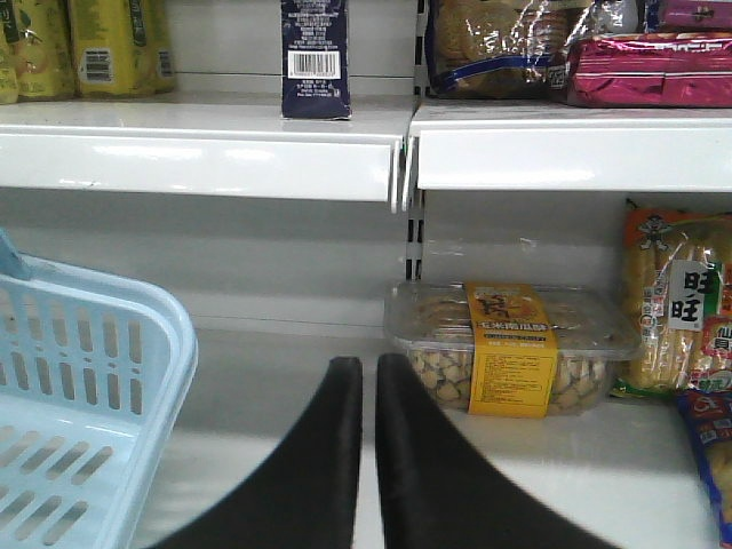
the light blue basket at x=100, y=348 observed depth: 15.1 in.
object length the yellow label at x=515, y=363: 5.7 in.
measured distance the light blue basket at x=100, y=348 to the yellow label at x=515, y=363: 13.5 in.
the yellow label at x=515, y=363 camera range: 20.4 in.
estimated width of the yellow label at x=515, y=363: 2.8 in.
